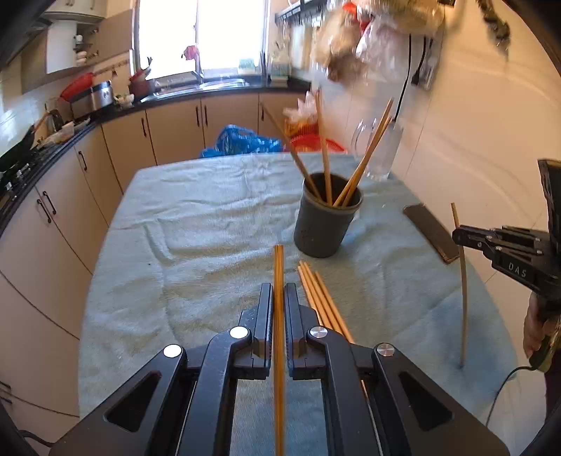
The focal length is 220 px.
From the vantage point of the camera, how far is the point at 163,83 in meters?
1.306

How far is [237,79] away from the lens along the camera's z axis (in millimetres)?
1403

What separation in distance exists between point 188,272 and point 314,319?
9.36 inches

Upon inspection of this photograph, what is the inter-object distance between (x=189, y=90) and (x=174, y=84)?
46.7 cm

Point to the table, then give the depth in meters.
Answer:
(147, 245), 0.303 meters

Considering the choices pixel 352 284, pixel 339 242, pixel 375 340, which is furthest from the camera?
pixel 339 242

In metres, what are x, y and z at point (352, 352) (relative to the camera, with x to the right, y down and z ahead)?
(0.027, 0.043, 0.067)

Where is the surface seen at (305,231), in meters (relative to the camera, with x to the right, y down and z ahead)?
(0.037, -0.003, 0.295)

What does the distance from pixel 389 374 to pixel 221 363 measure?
0.181 ft

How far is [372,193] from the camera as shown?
18.02 inches

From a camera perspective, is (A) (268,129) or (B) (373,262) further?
(A) (268,129)

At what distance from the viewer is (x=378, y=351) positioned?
0.064 metres

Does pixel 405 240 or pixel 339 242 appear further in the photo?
pixel 405 240

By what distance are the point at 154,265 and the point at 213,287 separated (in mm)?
102

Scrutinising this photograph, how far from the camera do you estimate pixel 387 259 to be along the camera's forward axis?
0.323m

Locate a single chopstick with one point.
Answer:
(278,266)

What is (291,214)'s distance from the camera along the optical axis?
38.2 centimetres

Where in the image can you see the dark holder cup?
(324, 224)

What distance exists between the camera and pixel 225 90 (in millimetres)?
1084

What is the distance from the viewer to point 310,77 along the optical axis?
114.5 centimetres
